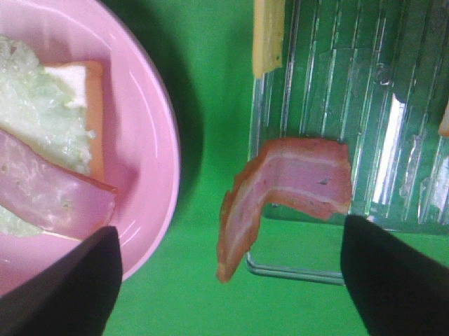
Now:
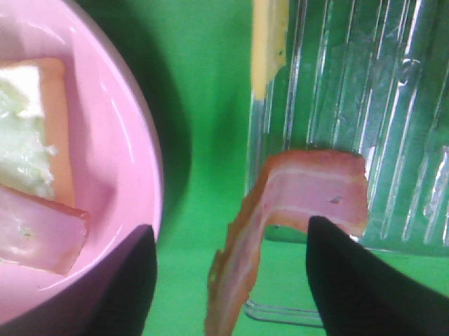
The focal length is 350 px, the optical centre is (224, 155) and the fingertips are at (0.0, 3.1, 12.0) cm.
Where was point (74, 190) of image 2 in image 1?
[104, 171]
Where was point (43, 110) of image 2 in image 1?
[86, 102]
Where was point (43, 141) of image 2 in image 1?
[85, 126]
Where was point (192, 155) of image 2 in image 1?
[204, 143]
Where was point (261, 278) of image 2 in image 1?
[261, 246]
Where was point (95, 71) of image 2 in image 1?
[128, 72]
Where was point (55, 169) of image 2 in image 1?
[93, 150]
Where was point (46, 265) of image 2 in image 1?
[79, 235]
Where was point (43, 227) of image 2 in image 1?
[79, 199]
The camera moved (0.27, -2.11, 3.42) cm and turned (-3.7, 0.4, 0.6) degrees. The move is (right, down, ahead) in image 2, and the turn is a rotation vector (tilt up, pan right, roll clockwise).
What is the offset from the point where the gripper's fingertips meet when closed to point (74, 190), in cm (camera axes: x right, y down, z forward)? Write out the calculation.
In image 1: (104, 171)
Lens distortion: small
Without the rotation = (104, 171) rotated by (3.7, -0.4, -0.6) degrees = (101, 150)
Parallax in y = 150 - 190 = -40 px
Pixels from centre = 150 - 155 = -5 px
Depth = (focal length · move down - pixels from centre · move ahead) / parallax = (350 · (-2.11) - (-5) · 3.42) / (-40) = (-738.5 - (-17.1)) / (-40) = -721.4 / (-40) = 18.0 cm
Right of the camera = (x - centre x) · depth / focal length = (74 - 224) · 18.0 / 350 = -7.7 cm
Down from the camera = (y - centre y) · depth / focal length = (190 - 155) · 18.0 / 350 = 1.8 cm
From the fingertips = (right, down, depth) - fingertips = (-7.7, 1.8, 18.0) - (0.0, 3.1, 12.0) = (-7.7, -1.3, 6.0) cm
Between the fingers? no
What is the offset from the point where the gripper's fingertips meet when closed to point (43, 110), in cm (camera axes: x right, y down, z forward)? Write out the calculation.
In image 1: (86, 102)
Lens distortion: small
Without the rotation = (86, 102) rotated by (3.7, -0.4, -0.6) degrees = (81, 80)
Parallax in x = 81 - 43 = 38 px
Pixels from centre = 81 - 224 = -143 px
Depth = (focal length · move right - pixels from centre · move ahead) / parallax = (350 · 0.27 - (-143) · 3.42) / 38 = (94.5 - (-489.06)) / 38 = 583.56 / 38 = 15.4 cm
Right of the camera ≈ -7.8 cm
Down from the camera ≈ -1.9 cm
From the fingertips = (right, down, depth) - fingertips = (-7.8, -1.9, 15.4) - (0.0, 3.1, 12.0) = (-7.8, -5.0, 3.4) cm
Between the fingers? no
